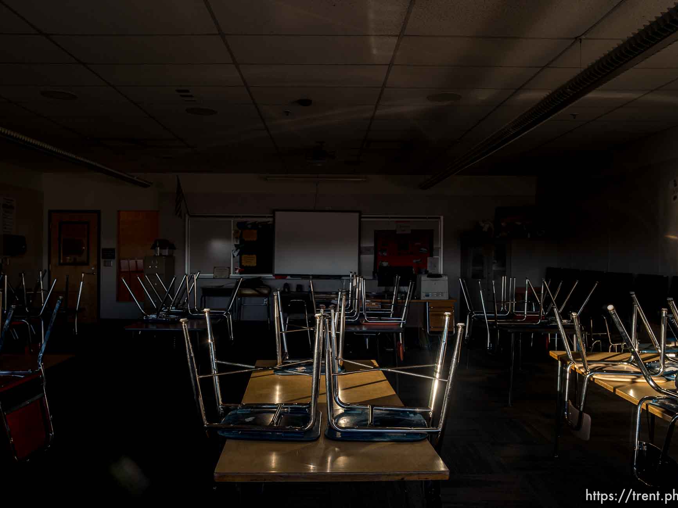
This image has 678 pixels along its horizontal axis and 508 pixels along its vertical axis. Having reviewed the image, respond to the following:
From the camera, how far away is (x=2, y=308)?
289 centimetres

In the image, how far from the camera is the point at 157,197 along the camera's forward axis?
379 inches

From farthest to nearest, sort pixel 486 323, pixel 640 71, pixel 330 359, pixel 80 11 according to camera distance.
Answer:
pixel 486 323 > pixel 640 71 > pixel 80 11 > pixel 330 359

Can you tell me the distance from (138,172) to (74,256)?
192 centimetres

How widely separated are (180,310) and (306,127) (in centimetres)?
242

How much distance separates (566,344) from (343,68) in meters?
2.58

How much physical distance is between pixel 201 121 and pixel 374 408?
4732 millimetres

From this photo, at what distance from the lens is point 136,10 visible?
10.2ft

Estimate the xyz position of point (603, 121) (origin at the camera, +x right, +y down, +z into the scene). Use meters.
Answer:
(2.73, -1.38, 5.68)

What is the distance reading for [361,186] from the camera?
31.9 ft

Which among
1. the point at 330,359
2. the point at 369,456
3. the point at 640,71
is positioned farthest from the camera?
the point at 640,71

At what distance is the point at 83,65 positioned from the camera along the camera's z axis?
4.03m

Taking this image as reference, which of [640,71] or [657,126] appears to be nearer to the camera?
[640,71]

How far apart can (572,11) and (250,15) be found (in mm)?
1865

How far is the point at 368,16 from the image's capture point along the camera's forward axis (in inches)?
127

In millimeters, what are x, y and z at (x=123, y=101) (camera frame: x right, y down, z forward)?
(-2008, -1421, 4996)

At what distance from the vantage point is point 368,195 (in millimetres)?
9704

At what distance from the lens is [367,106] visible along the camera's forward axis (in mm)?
5149

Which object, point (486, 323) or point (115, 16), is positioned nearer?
point (115, 16)

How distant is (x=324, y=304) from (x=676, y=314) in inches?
182

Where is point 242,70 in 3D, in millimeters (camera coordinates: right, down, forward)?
(-745, -1418, 4150)

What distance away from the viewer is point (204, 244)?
31.3ft

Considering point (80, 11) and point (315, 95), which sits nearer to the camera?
point (80, 11)
